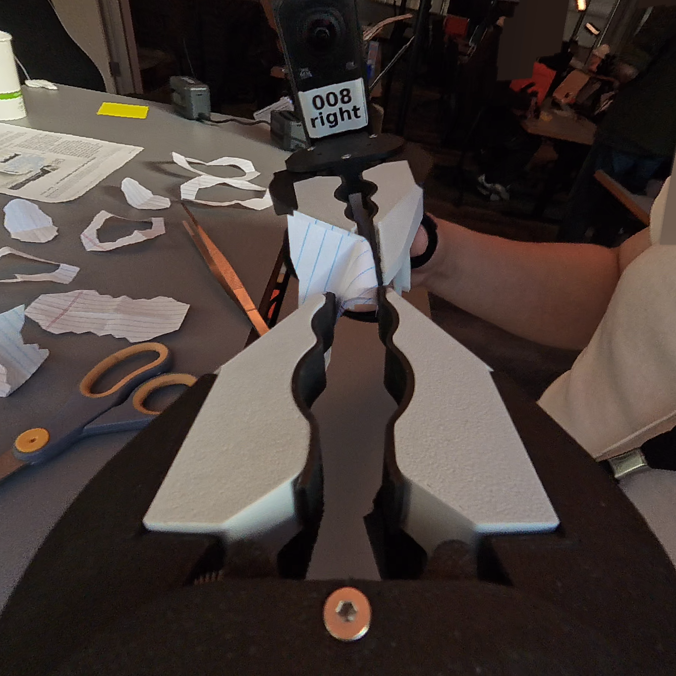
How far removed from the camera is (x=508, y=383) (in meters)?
0.090

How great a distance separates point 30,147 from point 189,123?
27.2 cm

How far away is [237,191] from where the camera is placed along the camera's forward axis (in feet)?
1.949

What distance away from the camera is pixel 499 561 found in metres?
0.059

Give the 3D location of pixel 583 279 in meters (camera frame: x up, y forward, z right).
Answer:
(0.051, 0.338, 0.213)

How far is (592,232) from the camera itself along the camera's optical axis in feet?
7.090

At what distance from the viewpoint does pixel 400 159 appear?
0.221 m

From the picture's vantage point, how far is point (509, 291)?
0.340 meters

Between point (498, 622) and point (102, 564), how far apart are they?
5.5 centimetres

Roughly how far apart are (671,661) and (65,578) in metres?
0.080

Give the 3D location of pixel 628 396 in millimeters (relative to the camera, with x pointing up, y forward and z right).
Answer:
(-30, 203, 152)

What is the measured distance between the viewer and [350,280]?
0.473 feet

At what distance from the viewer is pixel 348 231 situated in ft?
0.521

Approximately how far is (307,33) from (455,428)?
0.746 ft

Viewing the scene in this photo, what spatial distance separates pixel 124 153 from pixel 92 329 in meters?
0.411

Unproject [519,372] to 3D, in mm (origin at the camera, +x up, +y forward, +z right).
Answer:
(-134, 1623, 747)

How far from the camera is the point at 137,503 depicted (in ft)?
0.229
